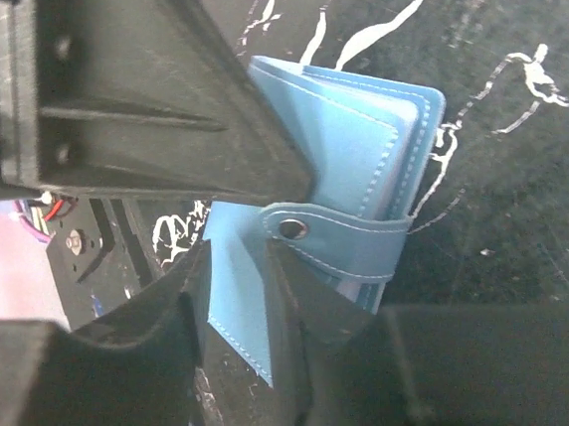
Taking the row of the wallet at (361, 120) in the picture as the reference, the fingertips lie below it.
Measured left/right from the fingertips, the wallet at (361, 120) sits 0.043m to the right.
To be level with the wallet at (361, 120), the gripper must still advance 0.014m.
